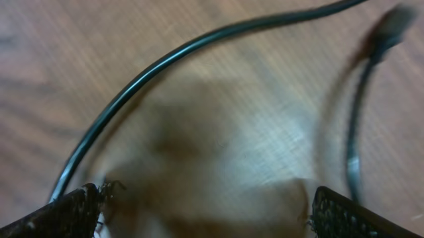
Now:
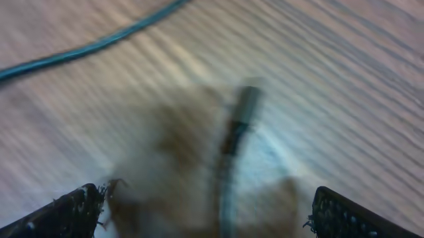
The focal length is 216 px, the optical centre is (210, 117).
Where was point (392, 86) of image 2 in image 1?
out of view
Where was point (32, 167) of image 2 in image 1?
[255, 117]
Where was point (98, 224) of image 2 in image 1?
on the gripper
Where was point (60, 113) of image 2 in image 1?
[283, 68]
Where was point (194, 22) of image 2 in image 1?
out of view
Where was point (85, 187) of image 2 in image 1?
on the gripper
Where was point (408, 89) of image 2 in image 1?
out of view
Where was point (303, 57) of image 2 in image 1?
out of view
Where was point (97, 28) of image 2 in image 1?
out of view
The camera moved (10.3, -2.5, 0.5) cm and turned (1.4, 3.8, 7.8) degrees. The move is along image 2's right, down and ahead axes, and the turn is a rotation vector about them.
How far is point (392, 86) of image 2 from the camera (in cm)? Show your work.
Match in image 1: out of view, so can't triangulate
Estimated depth ≈ 12.3 cm
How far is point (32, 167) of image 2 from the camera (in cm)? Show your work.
Match in image 1: (255, 117)
Lens distortion: small
Without the rotation = (255, 117) rotated by (-1.4, -3.8, -7.8) degrees = (240, 117)
Disparity in x = 240 - 32 = 208 px
Pixels from centre = 240 - 210 = 30 px
Depth = (focal length × move right - pixels from centre × move ahead) / disparity = (216 × 10.3 - 30 × 0.5) / 208 = (2224.8 - 15) / 208 = 2209.8 / 208 = 10.6 cm
